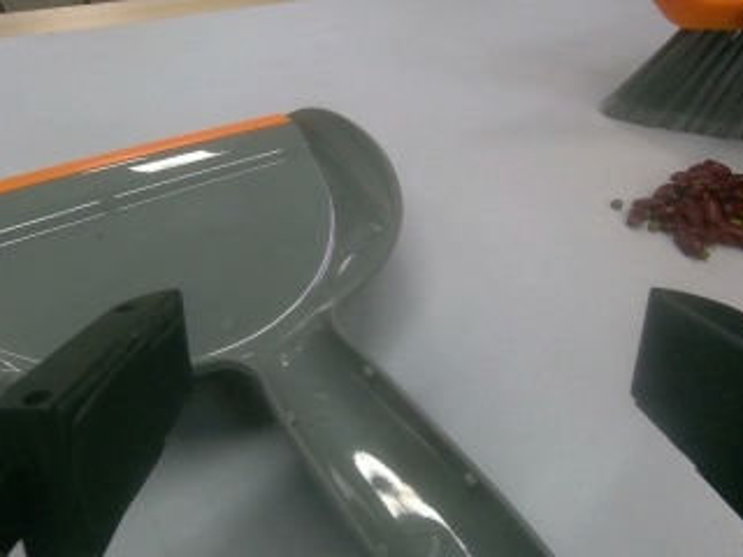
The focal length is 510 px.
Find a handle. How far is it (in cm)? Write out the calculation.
Pixel: (416, 500)
Edges: (344, 517), (435, 430)
Apparent size = sqrt((435 - 344)^2 + (517 - 430)^2) = 126 px
True size ≈ 2.7 cm
Depth = focal length * true size / apparent size = 510 * 2.7 / 126 = 10.9 cm
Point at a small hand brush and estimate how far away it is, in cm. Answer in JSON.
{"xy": [730, 87], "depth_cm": 29.6}
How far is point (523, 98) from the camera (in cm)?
32.1
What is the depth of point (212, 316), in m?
0.172
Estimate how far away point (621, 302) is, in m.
0.203
